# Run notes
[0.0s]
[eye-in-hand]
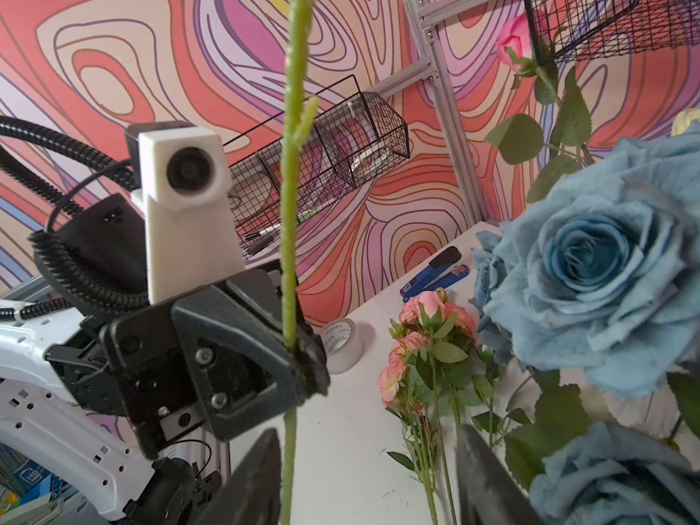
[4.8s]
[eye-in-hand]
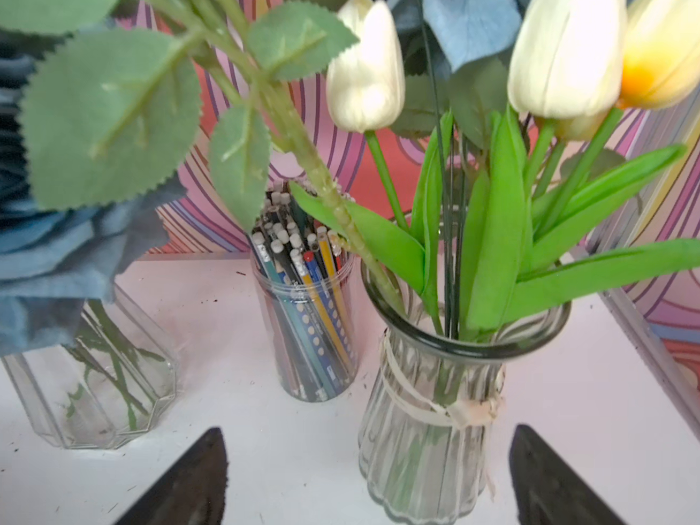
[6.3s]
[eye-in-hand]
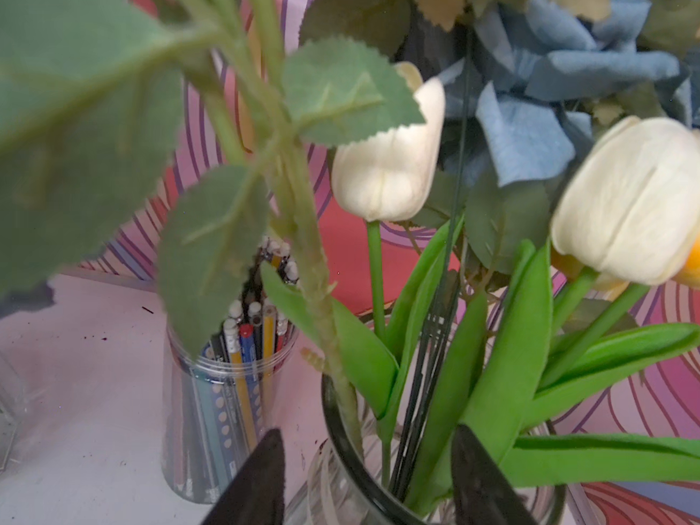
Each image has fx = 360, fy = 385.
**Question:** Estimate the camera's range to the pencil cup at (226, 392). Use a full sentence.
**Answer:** Measured from the camera, the pencil cup at (226, 392) is 23.0cm away.

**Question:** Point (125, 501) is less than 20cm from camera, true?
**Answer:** no

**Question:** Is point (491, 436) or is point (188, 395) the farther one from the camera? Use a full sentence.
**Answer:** Ranking point (491, 436) and point (188, 395) by depth, the farther comes out as point (188, 395).

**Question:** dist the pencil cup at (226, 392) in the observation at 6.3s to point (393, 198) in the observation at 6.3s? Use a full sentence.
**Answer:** In the real scene, the pencil cup at (226, 392) in the observation at 6.3s and point (393, 198) in the observation at 6.3s are separated by 17.7cm, point to point.

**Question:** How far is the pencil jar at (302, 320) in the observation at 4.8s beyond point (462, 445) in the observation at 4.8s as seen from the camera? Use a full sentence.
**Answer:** The offset in depth of the pencil jar at (302, 320) in the observation at 4.8s relative to point (462, 445) in the observation at 4.8s is 6.7cm.

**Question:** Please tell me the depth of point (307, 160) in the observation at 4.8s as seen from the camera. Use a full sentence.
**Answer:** From where the picture was taken, point (307, 160) in the observation at 4.8s is about 11.8cm away.

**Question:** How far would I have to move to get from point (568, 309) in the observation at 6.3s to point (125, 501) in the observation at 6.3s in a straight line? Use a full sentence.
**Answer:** Measured in 3D, the distance from point (568, 309) in the observation at 6.3s to point (125, 501) in the observation at 6.3s is 32.3cm.

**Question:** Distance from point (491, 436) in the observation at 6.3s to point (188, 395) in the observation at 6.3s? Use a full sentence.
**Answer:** The 3D distance between point (188, 395) in the observation at 6.3s and point (491, 436) in the observation at 6.3s comes to 18.6cm.

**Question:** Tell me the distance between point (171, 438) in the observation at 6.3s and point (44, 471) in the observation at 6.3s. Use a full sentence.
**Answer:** A string stretched from point (171, 438) in the observation at 6.3s to point (44, 471) in the observation at 6.3s would measure 10.0cm.

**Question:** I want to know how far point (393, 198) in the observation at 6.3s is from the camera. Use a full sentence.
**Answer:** The distance between the lens and point (393, 198) in the observation at 6.3s is 10.8cm.

